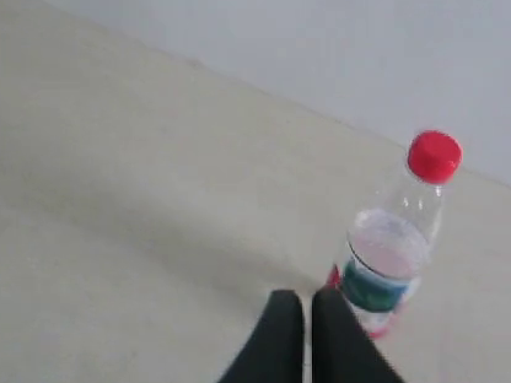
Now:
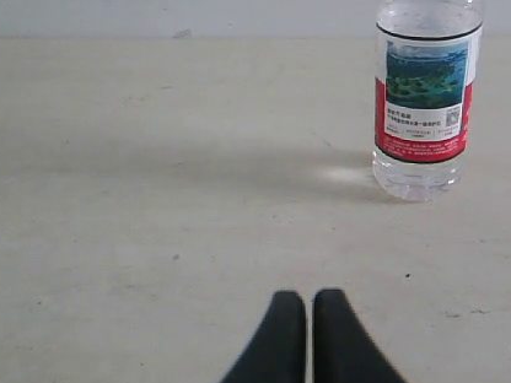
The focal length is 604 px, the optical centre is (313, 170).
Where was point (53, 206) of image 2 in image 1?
[45, 255]
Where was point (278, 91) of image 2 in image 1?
[265, 176]
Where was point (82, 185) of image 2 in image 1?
[74, 238]
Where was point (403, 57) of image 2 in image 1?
[358, 273]
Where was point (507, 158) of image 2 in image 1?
[422, 326]
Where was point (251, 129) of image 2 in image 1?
[230, 216]
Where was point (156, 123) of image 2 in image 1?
[152, 180]
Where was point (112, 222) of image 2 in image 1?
[90, 291]
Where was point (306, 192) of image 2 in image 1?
[254, 308]
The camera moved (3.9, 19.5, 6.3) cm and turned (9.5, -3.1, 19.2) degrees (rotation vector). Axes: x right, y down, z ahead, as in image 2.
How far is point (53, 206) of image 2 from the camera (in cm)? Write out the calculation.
In image 1: (45, 255)
Lens distortion: small
Corrected for the turn = (45, 255) rotated by (-9.5, 3.1, -19.2) degrees = (131, 438)
Shift in y = 438 − 206 = 232 px
Pixels from centre = 438 − 170 = 268 px
Depth = (focal length × move down − pixels from centre × move ahead) / shift = (604 × 19.5 − 268 × 6.3) / 232 = (11778 − 1688.4) / 232 = 10089.6 / 232 = 43.5 cm
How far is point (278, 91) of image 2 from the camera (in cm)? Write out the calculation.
In image 1: (265, 176)
Lens distortion: small
Corrected for the turn = (265, 176) rotated by (-9.5, 3.1, -19.2) degrees = (318, 286)
Shift in y = 286 − 91 = 195 px
Pixels from centre = 286 − 170 = 116 px
Depth = (focal length × move down − pixels from centre × move ahead) / shift = (604 × 19.5 − 116 × 6.3) / 195 = (11778 − 730.8) / 195 = 11047.2 / 195 = 56.7 cm
